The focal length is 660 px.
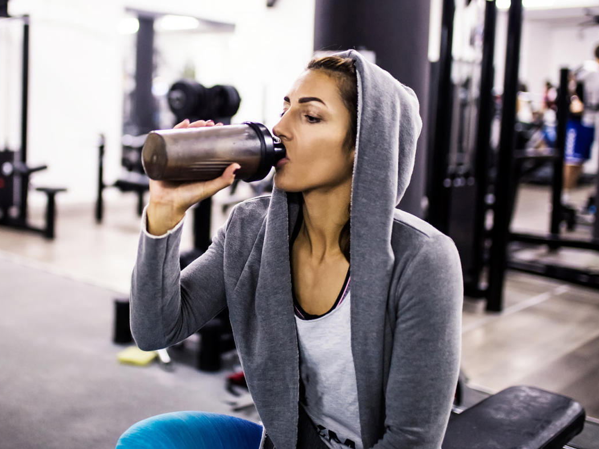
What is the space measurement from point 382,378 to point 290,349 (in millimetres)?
173

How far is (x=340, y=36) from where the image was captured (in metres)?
2.42

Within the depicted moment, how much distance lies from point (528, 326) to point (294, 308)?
282 cm

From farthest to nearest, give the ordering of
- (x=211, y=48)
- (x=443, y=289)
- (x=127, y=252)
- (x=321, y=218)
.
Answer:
(x=211, y=48) > (x=127, y=252) > (x=321, y=218) > (x=443, y=289)

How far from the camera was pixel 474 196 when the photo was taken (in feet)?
13.3

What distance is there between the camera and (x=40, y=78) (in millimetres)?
6748

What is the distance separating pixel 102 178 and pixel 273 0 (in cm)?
253

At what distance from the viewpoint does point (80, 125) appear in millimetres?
7159

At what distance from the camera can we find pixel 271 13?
6910mm

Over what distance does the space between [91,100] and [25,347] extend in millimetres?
4609

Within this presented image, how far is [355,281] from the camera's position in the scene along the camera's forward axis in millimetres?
1090

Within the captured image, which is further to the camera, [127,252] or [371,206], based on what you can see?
[127,252]

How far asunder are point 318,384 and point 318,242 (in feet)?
0.87

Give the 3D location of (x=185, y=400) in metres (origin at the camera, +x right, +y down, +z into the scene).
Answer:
(-0.46, 0.71, 2.65)

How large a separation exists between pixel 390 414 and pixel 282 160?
0.45 m

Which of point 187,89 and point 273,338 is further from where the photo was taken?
point 187,89

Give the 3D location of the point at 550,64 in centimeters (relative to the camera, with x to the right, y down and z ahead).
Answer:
(508, -323, 1337)

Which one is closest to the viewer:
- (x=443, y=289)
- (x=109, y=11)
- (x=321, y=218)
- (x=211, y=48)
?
(x=443, y=289)

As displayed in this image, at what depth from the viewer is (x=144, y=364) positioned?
298cm

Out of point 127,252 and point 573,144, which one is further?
point 573,144

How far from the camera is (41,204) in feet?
23.1

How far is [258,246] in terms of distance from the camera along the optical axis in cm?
126

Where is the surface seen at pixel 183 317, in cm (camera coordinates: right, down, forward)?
(-22, 18, 125)
